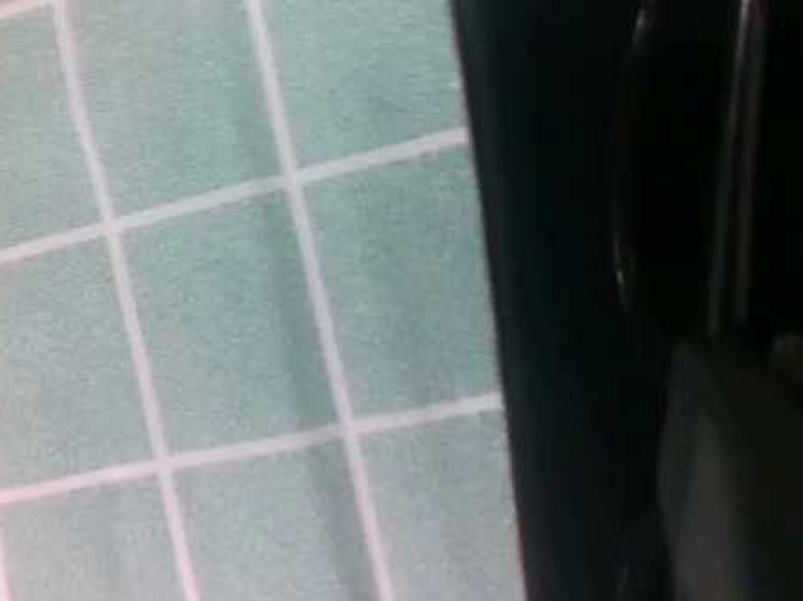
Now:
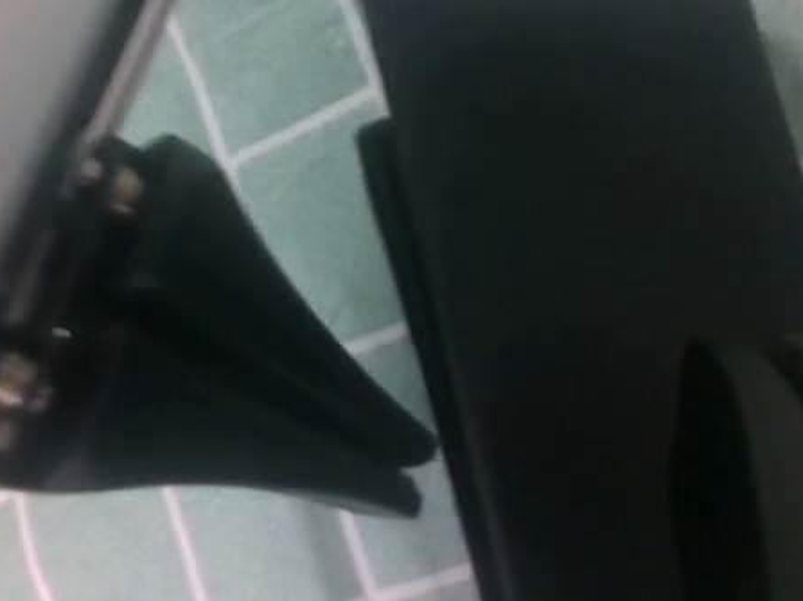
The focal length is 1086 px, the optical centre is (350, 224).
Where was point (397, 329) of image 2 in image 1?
[414, 146]
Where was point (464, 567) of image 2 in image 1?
[456, 405]
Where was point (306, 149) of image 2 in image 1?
out of view
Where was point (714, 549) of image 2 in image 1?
on the gripper
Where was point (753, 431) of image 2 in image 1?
on the gripper
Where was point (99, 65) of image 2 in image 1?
out of view
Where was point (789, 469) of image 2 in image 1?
on the gripper
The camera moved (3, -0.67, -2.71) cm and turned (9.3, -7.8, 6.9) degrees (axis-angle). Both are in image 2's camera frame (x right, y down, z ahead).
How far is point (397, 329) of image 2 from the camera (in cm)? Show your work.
Same point in image 1: (414, 146)
Lens distortion: small
With the camera's turn undone = (414, 146) rotated by (-9.3, 7.8, -6.9) degrees = (565, 306)
Shift in x = 565 − 397 = 168 px
Pixels from centre = 565 − 350 = 215 px
Depth = (focal length × move right − pixels from centre × move ahead) / shift = (1086 × 3 − 215 × (-2.71)) / 168 = (3258 − (-582.65)) / 168 = 3840.65 / 168 = 22.9 cm
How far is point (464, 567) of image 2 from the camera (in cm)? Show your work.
Same point in image 1: (456, 405)
Lens distortion: small
With the camera's turn undone = (456, 405) rotated by (-9.3, 7.8, -6.9) degrees = (650, 575)
Shift in x = 650 − 464 = 186 px
Pixels from centre = 650 − 350 = 300 px
Depth = (focal length × move right − pixels from centre × move ahead) / shift = (1086 × 3 − 300 × (-2.71)) / 186 = (3258 − (-813)) / 186 = 4071 / 186 = 21.9 cm
